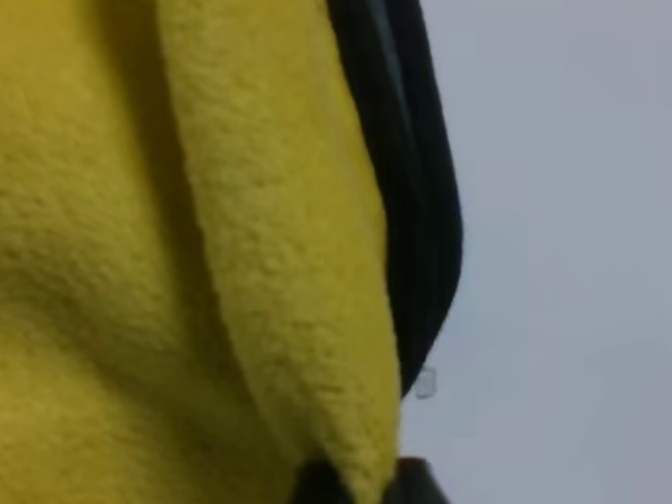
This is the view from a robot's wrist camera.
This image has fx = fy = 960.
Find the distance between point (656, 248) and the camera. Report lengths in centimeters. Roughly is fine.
approx. 21cm
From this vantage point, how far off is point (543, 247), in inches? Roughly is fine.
approx. 8in
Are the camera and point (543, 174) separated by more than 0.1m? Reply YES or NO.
YES
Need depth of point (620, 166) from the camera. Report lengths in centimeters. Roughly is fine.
approx. 20cm
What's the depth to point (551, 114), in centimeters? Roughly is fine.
approx. 20cm
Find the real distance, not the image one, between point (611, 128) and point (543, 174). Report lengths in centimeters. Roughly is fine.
approx. 2cm
